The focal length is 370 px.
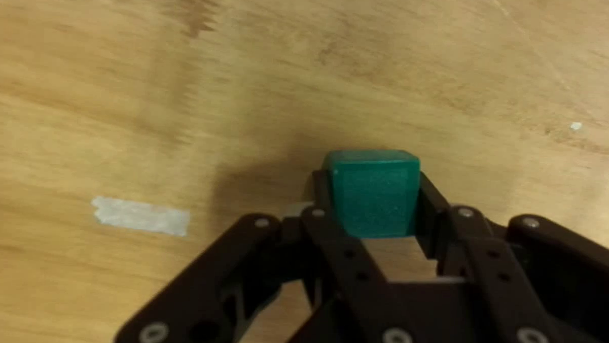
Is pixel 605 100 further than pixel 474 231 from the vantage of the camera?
Yes

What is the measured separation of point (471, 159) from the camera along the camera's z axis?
17.6 cm

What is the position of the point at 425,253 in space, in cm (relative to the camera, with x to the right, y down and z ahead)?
(4.7, 3.2, 14.5)

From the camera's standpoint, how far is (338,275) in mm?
87

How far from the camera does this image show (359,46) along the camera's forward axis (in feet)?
0.523

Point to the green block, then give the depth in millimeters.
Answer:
(375, 198), 147 millimeters

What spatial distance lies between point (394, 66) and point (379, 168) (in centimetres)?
5.0

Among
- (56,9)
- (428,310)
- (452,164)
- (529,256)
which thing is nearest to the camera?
(428,310)

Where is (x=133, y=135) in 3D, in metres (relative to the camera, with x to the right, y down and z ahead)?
(-0.073, -0.015, 0.159)

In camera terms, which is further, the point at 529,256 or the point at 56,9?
the point at 56,9

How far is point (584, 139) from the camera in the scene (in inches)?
7.04

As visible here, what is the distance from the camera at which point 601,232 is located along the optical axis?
0.191m

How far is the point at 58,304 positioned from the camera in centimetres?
17.3

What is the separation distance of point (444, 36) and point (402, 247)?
9.9 cm

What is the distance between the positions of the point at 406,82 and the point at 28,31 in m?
0.156

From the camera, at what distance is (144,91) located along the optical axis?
0.156 m

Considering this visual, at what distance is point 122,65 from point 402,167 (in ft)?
0.395

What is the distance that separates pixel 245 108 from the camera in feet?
0.528
